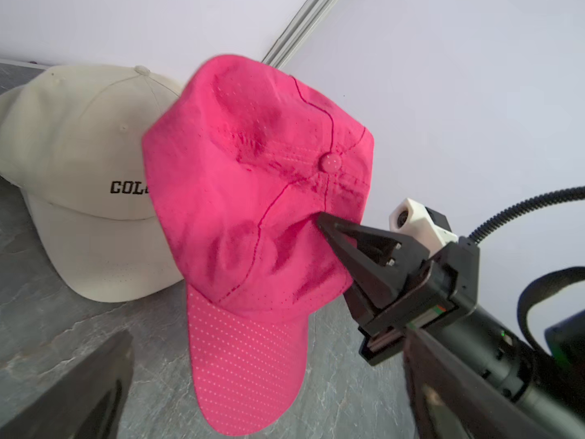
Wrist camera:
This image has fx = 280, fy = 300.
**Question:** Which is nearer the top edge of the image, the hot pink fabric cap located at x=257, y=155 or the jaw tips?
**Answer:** the hot pink fabric cap located at x=257, y=155

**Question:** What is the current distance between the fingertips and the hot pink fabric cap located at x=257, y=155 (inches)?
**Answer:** approximately 5.0 in

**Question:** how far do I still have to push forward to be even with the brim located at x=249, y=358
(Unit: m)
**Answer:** approximately 0.057 m

